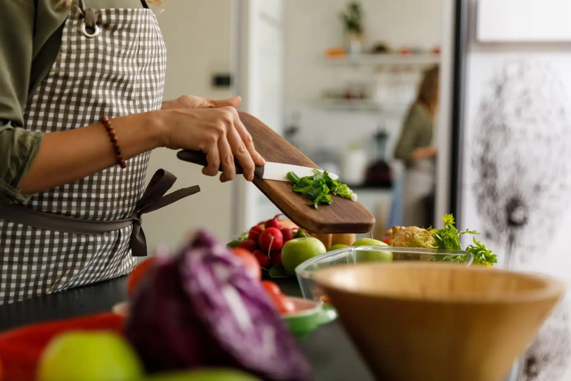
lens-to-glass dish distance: 1112 mm
